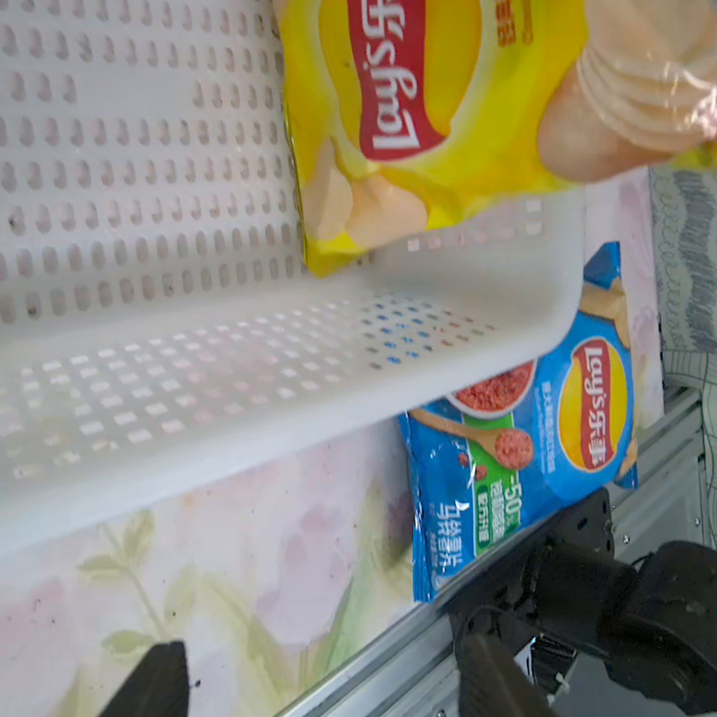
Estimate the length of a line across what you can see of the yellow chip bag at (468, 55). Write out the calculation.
True size ≈ 16.9 cm
Endpoints: (284, 87), (716, 13)
Apparent size = √((716 − 284)² + (87 − 13)²) = 438 px
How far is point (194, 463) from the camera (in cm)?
16.4
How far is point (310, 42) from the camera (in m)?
0.246
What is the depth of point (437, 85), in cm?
21.2
